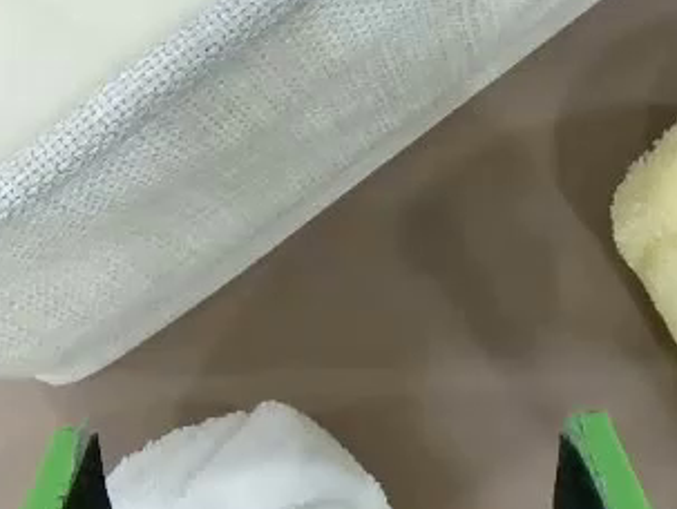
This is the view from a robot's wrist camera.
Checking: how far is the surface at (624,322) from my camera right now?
0.234 m
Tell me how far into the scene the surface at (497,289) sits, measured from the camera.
0.239 m
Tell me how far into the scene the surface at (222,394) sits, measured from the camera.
0.246 m
